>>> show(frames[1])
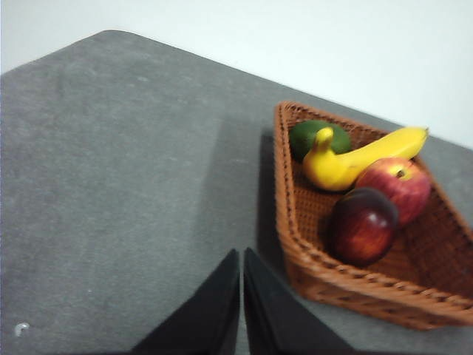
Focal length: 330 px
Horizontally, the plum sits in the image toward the right.
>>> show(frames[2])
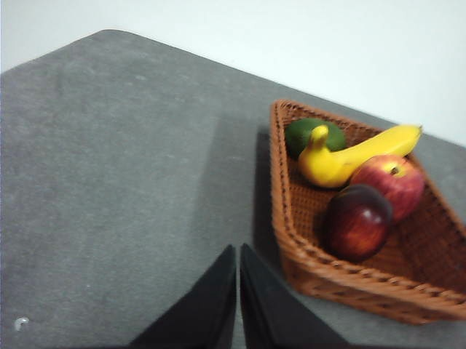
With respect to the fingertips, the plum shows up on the right side of the frame.
